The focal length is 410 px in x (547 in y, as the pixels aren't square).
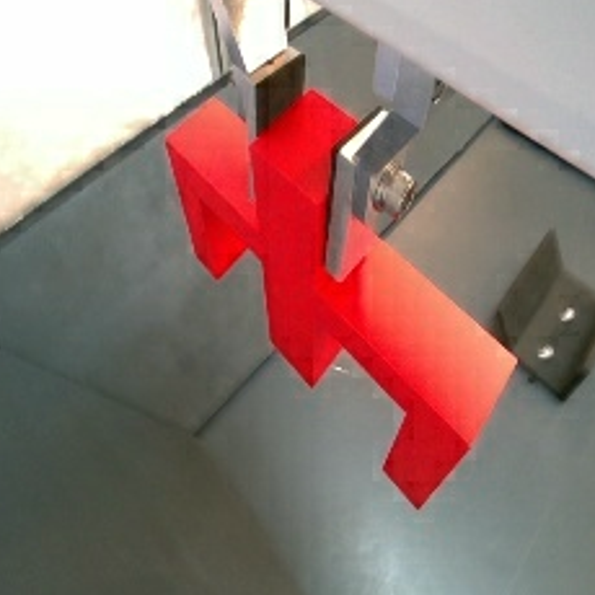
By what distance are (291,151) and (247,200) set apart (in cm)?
4.3

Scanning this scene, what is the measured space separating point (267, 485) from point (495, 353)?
0.275 meters

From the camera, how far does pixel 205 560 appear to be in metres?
0.289

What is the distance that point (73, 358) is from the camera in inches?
13.37

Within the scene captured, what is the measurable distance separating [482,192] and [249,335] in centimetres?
34.8

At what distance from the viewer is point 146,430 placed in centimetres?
34.7

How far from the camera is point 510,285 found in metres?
0.472

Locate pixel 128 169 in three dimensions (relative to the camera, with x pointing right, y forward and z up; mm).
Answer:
(-154, 362, 88)

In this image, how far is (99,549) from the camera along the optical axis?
242 millimetres

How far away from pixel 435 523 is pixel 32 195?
411 mm

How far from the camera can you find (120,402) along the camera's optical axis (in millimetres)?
355

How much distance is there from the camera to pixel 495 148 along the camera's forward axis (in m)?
0.585

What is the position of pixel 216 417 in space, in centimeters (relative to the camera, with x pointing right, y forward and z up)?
(-8.2, 40.3, -9.0)

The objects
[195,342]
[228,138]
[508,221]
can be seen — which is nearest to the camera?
[228,138]

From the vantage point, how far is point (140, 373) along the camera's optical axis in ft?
1.200

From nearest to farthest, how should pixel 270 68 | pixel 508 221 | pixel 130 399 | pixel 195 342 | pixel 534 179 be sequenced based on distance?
1. pixel 270 68
2. pixel 130 399
3. pixel 195 342
4. pixel 508 221
5. pixel 534 179

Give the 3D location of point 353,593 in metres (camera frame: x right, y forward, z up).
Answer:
(0.045, 0.330, -0.181)

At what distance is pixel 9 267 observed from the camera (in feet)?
1.040

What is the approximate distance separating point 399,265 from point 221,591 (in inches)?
8.75

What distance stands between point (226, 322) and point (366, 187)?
0.309 m

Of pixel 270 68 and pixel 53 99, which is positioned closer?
pixel 270 68

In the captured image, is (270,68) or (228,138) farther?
(228,138)
